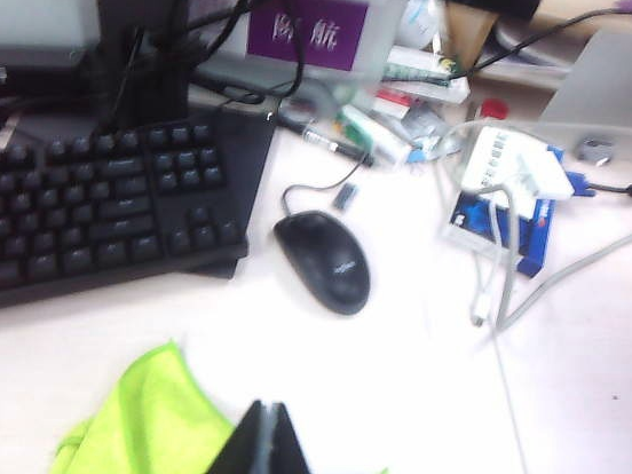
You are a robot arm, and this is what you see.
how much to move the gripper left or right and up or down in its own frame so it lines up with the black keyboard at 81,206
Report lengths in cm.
left by 18.1 centimeters; down by 12.5 centimeters

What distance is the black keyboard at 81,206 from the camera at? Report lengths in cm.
about 41.3 centimeters

